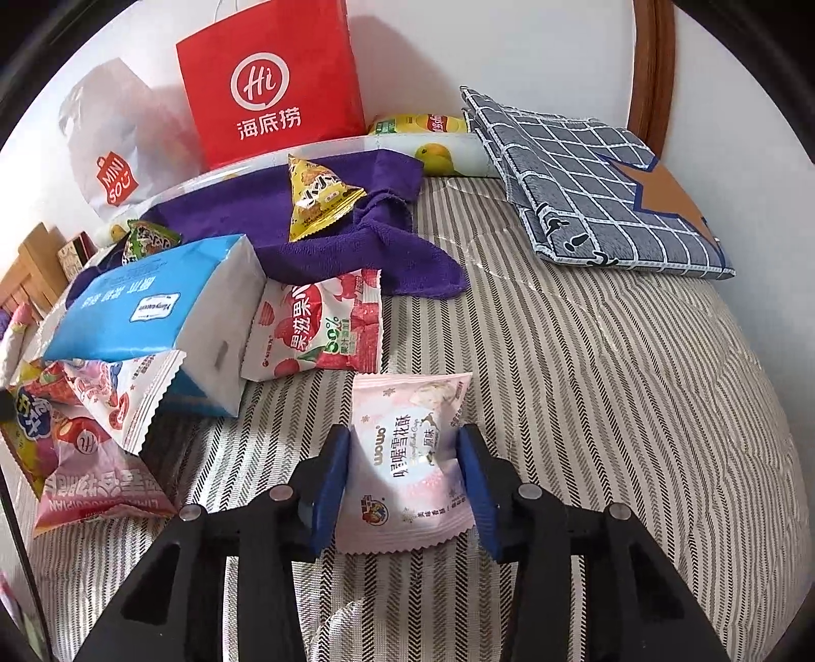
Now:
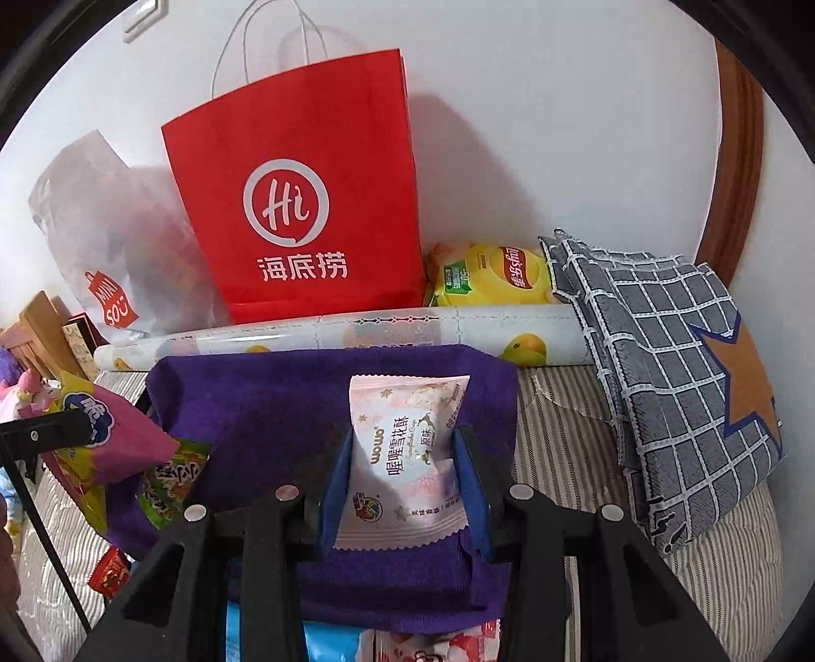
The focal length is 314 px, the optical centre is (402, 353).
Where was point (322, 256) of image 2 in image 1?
[283, 112]
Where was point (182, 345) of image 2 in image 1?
[172, 192]
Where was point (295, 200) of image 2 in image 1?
[266, 77]
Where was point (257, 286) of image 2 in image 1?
[235, 144]
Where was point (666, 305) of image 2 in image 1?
[571, 139]
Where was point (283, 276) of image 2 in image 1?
[255, 133]
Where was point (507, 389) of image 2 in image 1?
[412, 170]
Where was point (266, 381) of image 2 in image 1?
[233, 199]
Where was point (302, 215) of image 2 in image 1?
[270, 86]
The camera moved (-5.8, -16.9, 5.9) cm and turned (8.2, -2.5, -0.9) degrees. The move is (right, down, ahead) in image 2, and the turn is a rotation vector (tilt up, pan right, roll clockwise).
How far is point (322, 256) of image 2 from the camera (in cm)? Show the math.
Match in image 1: (283, 112)
Lens distortion: too large to triangulate
Estimated depth ≈ 26.7 cm
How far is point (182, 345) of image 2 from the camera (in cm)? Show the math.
Match in image 1: (172, 192)
Lens distortion: too large to triangulate
Estimated depth ≈ 28.0 cm
